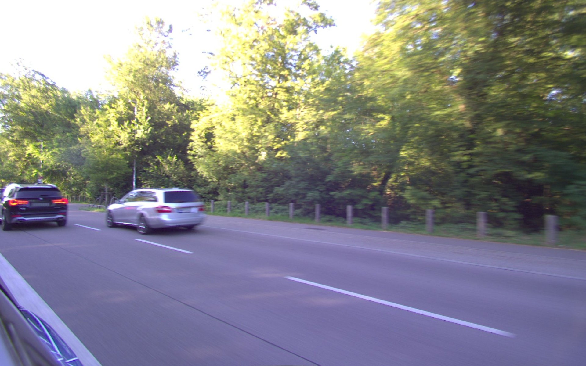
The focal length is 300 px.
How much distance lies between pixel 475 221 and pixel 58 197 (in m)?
14.8

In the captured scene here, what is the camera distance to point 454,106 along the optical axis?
11542 mm

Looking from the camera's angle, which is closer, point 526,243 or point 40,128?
point 526,243

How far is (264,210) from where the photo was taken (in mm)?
16976

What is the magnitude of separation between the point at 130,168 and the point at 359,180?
20.8 metres

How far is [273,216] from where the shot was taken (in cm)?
1594

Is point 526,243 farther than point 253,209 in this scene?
No

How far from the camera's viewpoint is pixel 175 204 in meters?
8.60

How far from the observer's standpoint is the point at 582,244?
8.48 m

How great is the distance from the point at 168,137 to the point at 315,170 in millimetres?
16375

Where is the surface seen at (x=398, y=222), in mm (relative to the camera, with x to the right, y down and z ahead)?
(5147, 1845, 14200)

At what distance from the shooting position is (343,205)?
15.0m

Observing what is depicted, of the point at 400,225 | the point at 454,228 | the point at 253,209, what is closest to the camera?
the point at 454,228

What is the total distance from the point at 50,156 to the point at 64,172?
3327 mm

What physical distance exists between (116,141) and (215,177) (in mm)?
9984

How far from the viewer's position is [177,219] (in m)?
8.40

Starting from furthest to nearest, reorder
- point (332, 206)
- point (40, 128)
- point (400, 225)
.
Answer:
point (40, 128) > point (332, 206) > point (400, 225)

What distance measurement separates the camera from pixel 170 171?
23.7 m

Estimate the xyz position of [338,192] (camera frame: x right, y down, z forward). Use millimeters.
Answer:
(2249, 474, 13826)

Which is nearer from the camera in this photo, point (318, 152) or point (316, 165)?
point (316, 165)

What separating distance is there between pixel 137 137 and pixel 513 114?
23491 millimetres

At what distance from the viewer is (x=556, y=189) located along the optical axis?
1246cm

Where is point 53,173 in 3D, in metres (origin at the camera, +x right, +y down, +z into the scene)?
(-28.86, -1.03, 37.37)
